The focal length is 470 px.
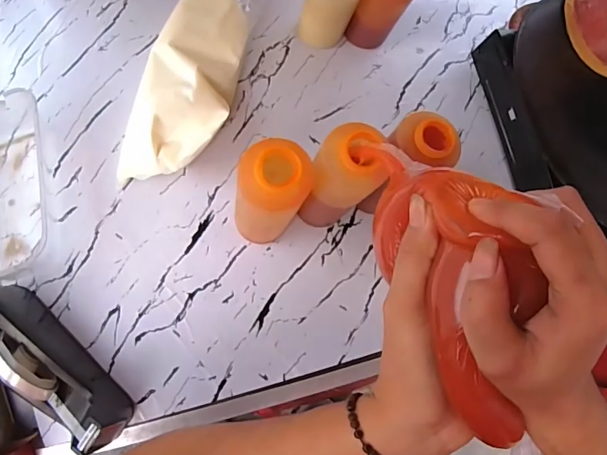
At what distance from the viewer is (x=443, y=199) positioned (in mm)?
220

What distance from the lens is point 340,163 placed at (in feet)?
1.21

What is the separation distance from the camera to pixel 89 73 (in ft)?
1.73

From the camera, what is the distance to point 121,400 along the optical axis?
1.488ft

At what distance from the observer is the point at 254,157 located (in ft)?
1.16

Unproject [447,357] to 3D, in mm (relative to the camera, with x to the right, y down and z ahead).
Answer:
(68, 61, 210)

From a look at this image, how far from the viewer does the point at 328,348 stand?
51.3cm

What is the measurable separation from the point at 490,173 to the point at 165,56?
0.43 meters

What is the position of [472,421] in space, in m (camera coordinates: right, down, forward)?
(0.087, 0.101, 0.221)

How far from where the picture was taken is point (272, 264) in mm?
523

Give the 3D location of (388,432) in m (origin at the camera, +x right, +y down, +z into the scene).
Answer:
(0.043, 0.109, 0.233)

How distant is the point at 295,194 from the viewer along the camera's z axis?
1.180 ft

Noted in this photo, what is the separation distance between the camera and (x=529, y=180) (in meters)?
0.56
